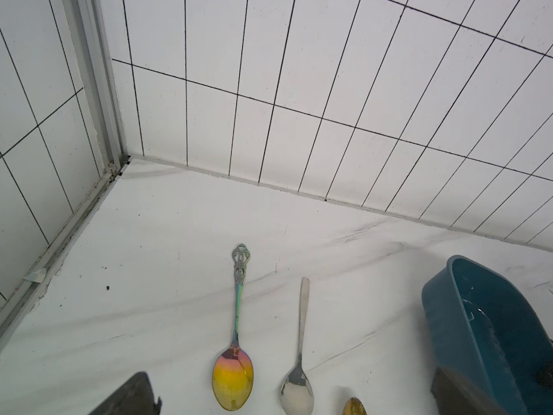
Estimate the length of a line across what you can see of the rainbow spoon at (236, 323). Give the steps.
Actual span ≈ 19.8 cm
Edge pixels: (229, 410), (244, 245)
Apparent span = √((244 − 229)² + (410 − 245)²) = 166 px
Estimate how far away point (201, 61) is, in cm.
39.8
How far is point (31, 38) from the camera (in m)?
0.32
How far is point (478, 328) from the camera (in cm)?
41.3
